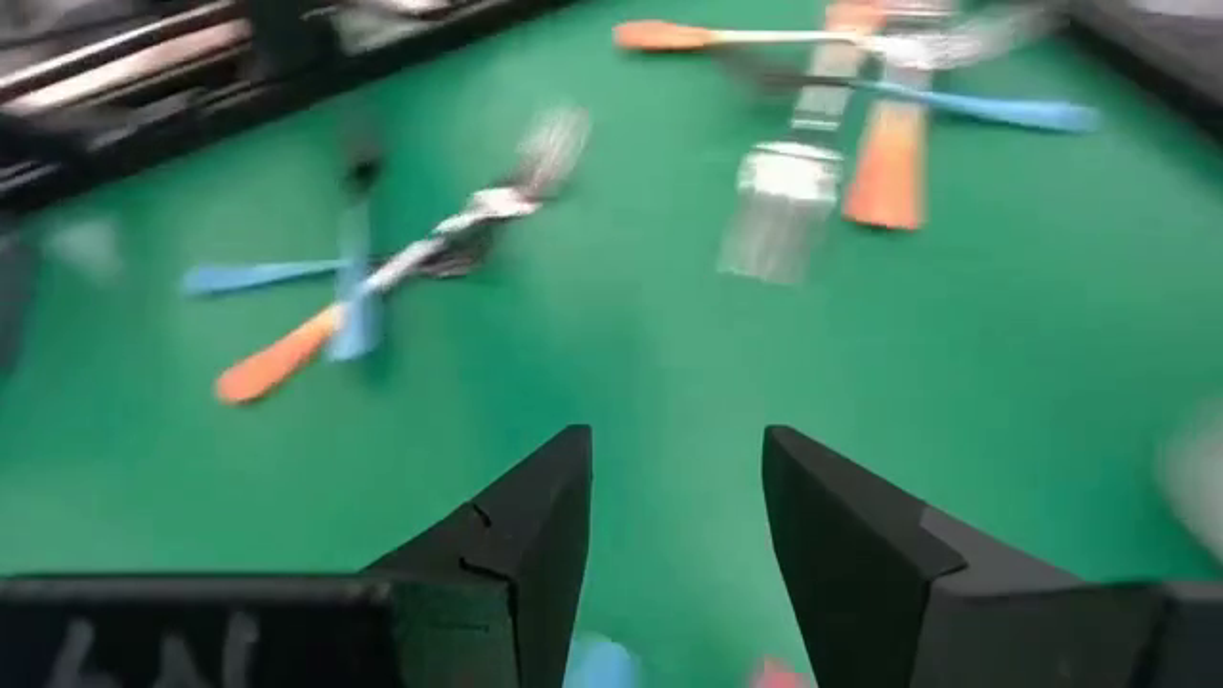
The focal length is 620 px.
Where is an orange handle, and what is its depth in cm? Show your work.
Pixel: (264, 369)
Edge pixels: (221, 396), (336, 325)
Size in pixels = sqrt((336 - 221)**2 + (396 - 325)**2) = 135 px
True size ~ 5.8 cm
Depth = focal length * true size / size in pixels = 620 * 5.8 / 135 = 26.6 cm
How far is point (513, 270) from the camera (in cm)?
28.5
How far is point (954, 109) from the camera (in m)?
0.30
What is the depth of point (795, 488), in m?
0.09
